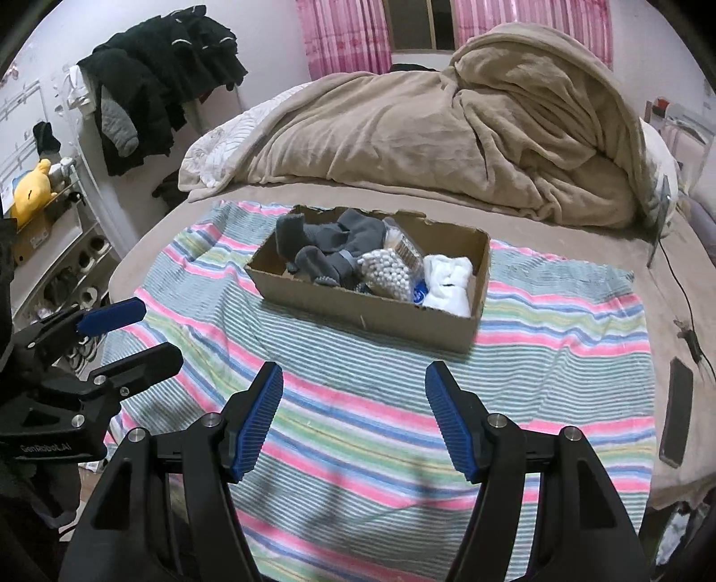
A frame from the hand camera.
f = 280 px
(1) Guess how far the striped pastel towel near (381,430) is from the lens.
Solution: 237 millimeters.
(2) Estimate the distance between the camera and the shallow brown cardboard box near (372,309).
Solution: 254 millimeters.
(3) Check: the spot at pixel (351,151) nearer than 1000 millimeters to camera?
Solution: Yes.
(4) Depth of the folded white cloth near (448,280) from the viewer?
Solution: 254 millimeters.
(5) Looking at this photo, what's the depth of the spot at pixel (312,62)?
Solution: 2161 millimeters.
(6) In the actual world, the shallow brown cardboard box near (372,309) is how far from the striped pastel towel near (381,430)?
Solution: 116 millimeters.
(7) Distance of the folded white cloth near (448,280) relative to the spot at pixel (416,327)?
Solution: 55 millimeters.
(8) If I'm looking through this camera, how far away is the spot at pixel (296,446)?
Solution: 241 millimeters.
